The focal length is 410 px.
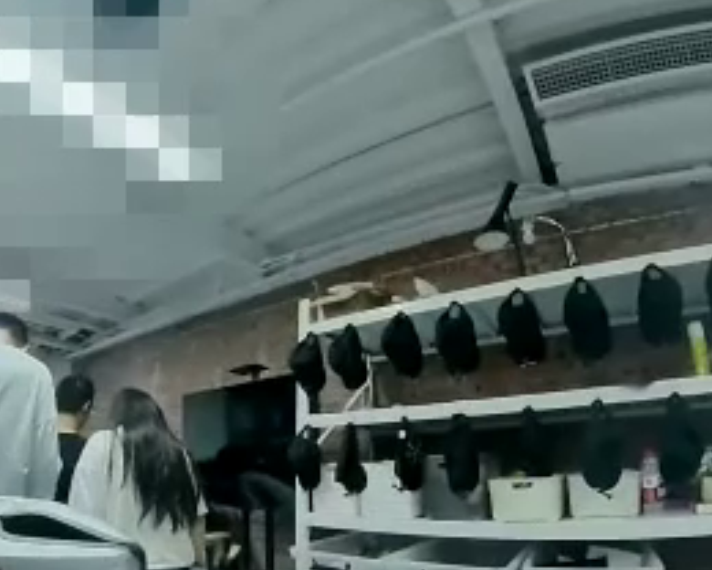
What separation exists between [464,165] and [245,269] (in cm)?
189.4

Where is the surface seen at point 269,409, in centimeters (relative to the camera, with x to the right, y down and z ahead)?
(-48.7, 67.8, 220.1)

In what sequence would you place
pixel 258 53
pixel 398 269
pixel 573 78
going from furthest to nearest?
pixel 398 269
pixel 258 53
pixel 573 78

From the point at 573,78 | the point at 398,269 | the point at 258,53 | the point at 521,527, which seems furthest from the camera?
the point at 398,269

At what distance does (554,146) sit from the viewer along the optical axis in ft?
5.829

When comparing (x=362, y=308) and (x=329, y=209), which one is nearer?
(x=362, y=308)

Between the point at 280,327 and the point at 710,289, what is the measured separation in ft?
8.490

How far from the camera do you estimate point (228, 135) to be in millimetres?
2230

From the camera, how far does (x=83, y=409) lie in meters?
1.831

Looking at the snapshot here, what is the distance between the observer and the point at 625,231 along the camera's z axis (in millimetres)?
1878

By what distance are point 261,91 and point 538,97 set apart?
48.29 inches

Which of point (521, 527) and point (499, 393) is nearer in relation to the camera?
point (521, 527)

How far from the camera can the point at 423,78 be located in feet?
6.206

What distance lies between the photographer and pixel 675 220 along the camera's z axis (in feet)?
5.750

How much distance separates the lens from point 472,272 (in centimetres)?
229.5

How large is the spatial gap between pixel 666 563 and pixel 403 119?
238.2cm

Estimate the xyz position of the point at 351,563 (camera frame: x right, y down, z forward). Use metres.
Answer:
(-0.022, 0.975, 1.250)

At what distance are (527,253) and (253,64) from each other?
1611mm

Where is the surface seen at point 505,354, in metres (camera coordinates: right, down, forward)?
(0.747, 0.331, 1.978)

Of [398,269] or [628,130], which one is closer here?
[628,130]

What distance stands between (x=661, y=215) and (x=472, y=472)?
1.605 meters

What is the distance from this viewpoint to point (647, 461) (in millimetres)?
1092

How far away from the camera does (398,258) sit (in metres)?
2.629
